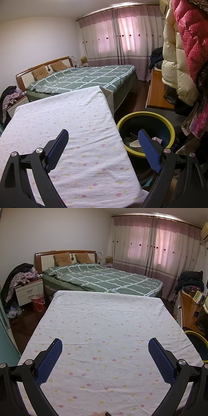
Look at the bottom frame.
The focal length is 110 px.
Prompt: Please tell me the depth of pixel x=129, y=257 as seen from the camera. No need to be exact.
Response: roughly 303cm

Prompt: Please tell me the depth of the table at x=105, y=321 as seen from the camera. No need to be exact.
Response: roughly 40cm

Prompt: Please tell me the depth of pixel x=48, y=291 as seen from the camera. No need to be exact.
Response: roughly 173cm

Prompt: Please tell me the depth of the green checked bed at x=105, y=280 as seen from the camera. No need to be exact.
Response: roughly 162cm

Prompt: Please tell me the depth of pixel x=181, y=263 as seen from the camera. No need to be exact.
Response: roughly 212cm

